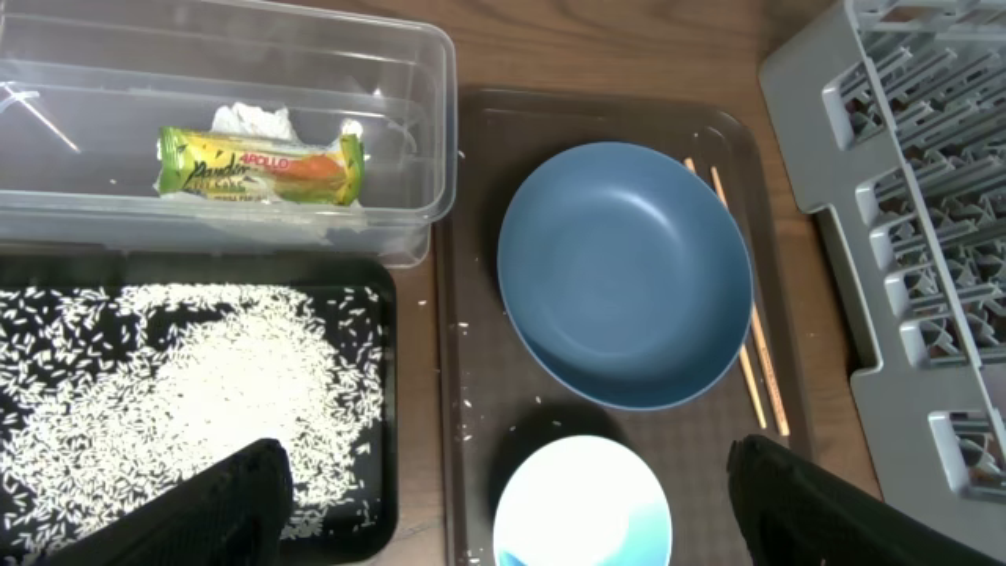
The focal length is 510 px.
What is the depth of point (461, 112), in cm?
42.2
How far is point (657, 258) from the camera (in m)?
0.427
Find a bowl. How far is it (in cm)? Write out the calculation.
Position in the image: (623, 268)
Edges: (624, 143), (624, 407)
Apparent span = 407 - 143 = 264 px
Actual span ≈ 20.0 cm
Distance from the camera = focal length · actual span / apparent span = 510 · 20.0 / 264 = 38.6 cm
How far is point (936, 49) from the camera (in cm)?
50.5
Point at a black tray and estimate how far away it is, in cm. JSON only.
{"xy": [308, 272], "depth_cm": 35.6}
